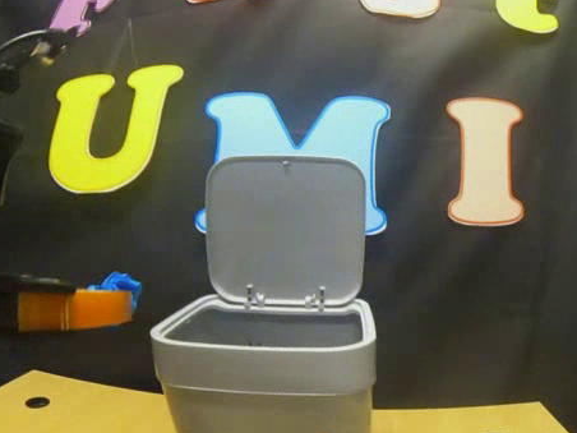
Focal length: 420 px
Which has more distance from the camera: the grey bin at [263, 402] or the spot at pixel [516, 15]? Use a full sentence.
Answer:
Seen from the camera, of the spot at pixel [516, 15] and the grey bin at [263, 402] the further one is the spot at pixel [516, 15].
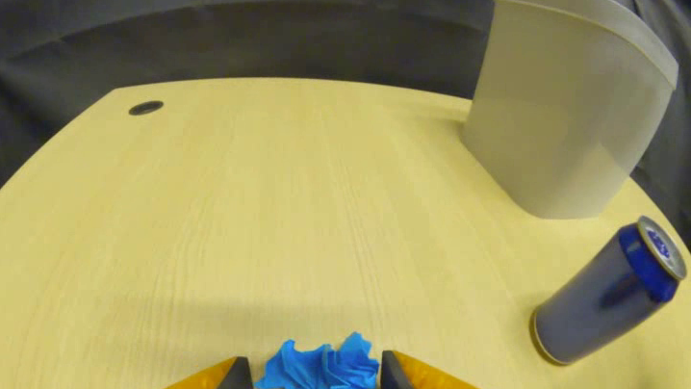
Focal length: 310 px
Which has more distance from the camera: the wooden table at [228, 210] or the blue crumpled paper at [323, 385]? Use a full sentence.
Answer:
Seen from the camera, of the blue crumpled paper at [323, 385] and the wooden table at [228, 210] the further one is the wooden table.
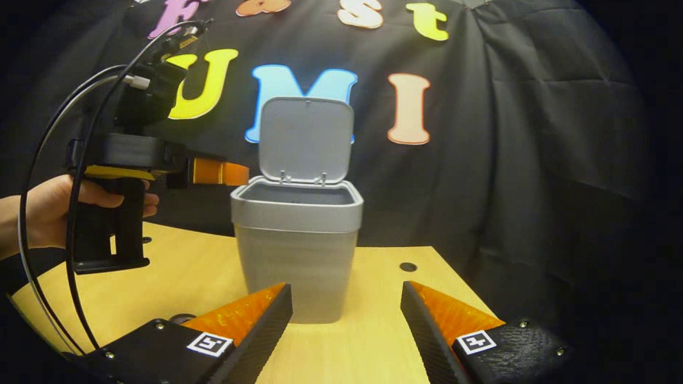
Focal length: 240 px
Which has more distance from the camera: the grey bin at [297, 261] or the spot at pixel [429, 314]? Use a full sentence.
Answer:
Seen from the camera, of the spot at pixel [429, 314] and the grey bin at [297, 261] the further one is the grey bin at [297, 261].
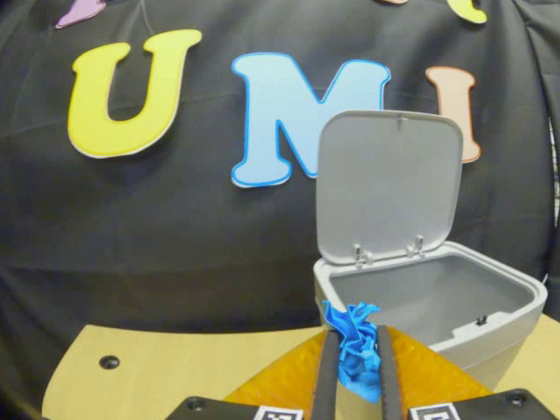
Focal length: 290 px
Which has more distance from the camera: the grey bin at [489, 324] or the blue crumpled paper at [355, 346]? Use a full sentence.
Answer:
Seen from the camera, of the blue crumpled paper at [355, 346] and the grey bin at [489, 324] the further one is the grey bin.
